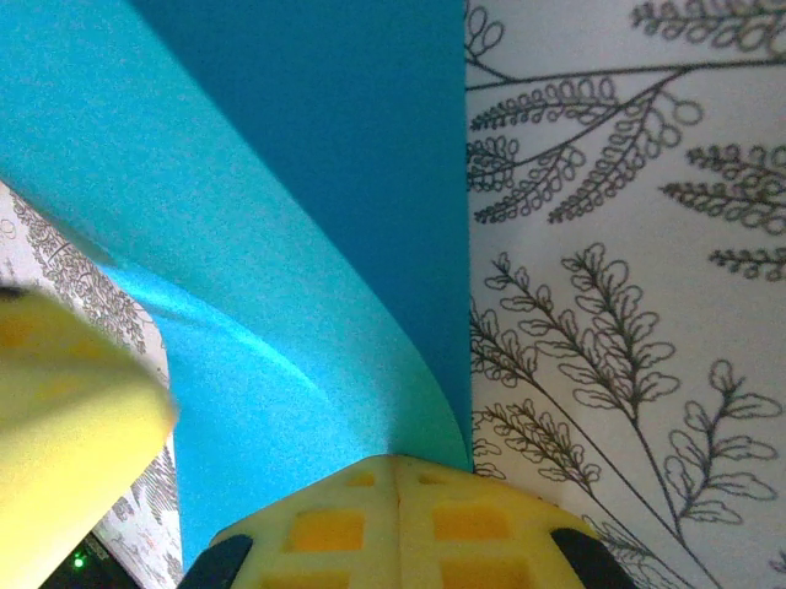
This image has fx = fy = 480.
Moving forward 0.02 m along where it's aimed, does the hand stay short of the sheet at (284, 221)? no
To center the gripper on the sheet at (284, 221), go left or right? left
In image space from the wrist cam, does the gripper go up or down toward the sheet at (284, 221)? up
